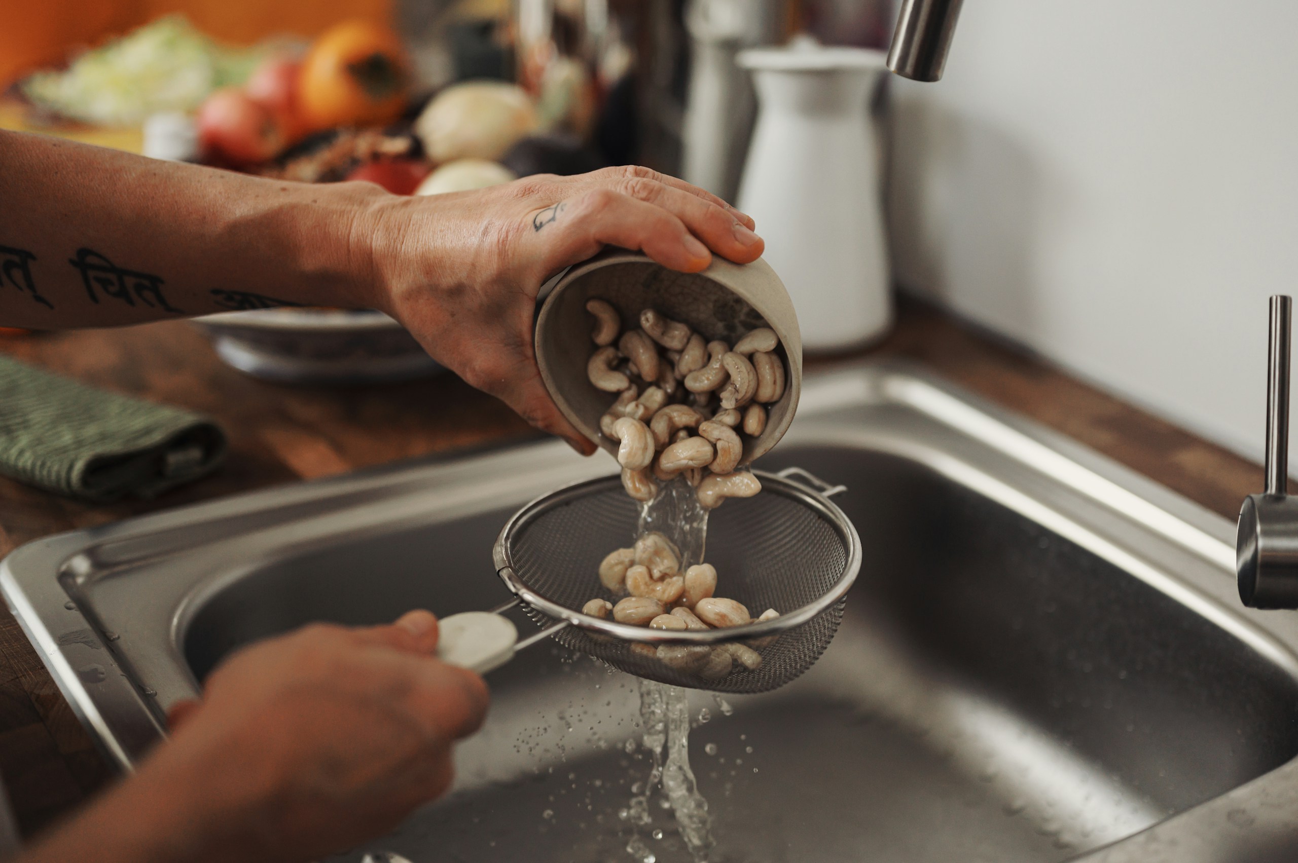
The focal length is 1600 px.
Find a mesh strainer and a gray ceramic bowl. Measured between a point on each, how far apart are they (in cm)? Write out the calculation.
Mesh strainer: pixel (743, 553), depth ≈ 74.2 cm
Gray ceramic bowl: pixel (674, 299), depth ≈ 66.6 cm
Difference in the image plane ≈ 11.6 cm
Depth difference = 74.2 - 66.6 = 7.6 cm
Total distance = √(difference in the image plane² + depth difference²) = √(11.6² + 7.6²) = 13.9 cm
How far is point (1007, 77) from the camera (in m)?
0.87
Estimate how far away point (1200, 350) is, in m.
0.79
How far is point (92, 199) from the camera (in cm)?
69.5
